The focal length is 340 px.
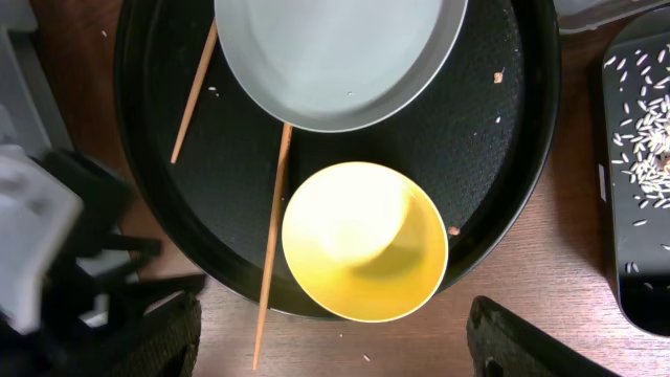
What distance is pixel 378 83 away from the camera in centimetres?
25.7

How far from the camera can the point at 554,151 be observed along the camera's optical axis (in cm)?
23.4

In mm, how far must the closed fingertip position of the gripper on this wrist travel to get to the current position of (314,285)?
199

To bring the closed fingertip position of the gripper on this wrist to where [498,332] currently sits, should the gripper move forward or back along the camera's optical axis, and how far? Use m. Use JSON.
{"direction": "back", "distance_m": 0.018}

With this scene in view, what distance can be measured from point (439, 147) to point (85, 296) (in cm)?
23.9

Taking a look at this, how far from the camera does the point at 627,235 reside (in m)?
0.230

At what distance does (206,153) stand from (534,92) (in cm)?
27.4

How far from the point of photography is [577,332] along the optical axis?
256 mm

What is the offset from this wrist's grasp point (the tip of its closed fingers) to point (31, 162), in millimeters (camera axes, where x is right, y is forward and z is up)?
(-133, 54, 46)

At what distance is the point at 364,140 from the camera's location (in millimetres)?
272

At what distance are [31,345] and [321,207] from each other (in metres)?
0.190

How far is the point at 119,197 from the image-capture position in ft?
0.557

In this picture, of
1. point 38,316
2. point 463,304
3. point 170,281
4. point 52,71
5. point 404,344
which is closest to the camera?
point 38,316

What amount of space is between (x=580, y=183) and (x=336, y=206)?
0.579 ft

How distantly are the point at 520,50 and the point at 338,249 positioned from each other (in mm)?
201

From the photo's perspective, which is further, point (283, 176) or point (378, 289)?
point (283, 176)

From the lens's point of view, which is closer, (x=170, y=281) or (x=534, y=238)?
(x=170, y=281)

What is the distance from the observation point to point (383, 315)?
253 mm

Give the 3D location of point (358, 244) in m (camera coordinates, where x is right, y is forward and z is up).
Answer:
(0.022, 0.289, -0.048)

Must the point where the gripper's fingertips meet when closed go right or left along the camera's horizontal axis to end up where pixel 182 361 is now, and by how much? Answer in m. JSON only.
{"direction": "left", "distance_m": 0.037}

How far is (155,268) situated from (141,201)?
7.8cm

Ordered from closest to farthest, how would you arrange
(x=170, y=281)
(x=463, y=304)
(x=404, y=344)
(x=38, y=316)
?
(x=38, y=316)
(x=170, y=281)
(x=463, y=304)
(x=404, y=344)

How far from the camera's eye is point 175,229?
33.9 cm

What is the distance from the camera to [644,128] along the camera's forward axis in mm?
213

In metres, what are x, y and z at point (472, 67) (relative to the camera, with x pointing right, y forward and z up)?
(0.098, 0.236, 0.084)

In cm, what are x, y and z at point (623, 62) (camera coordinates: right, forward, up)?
(18.2, 21.0, 7.8)
